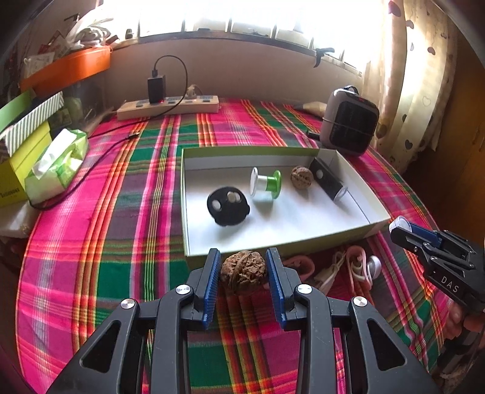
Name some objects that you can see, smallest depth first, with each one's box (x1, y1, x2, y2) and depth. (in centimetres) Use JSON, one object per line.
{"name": "black round object", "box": [207, 186, 250, 226], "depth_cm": 17.7}
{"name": "white shallow box", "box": [181, 146, 390, 269], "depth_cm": 20.4}
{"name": "green and white spool", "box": [250, 167, 281, 199], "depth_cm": 20.6}
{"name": "gray portable speaker", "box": [320, 86, 379, 155], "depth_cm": 28.8}
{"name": "black power adapter", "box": [148, 72, 166, 104], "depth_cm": 32.8}
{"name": "white power strip", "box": [117, 95, 219, 120], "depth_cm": 37.1}

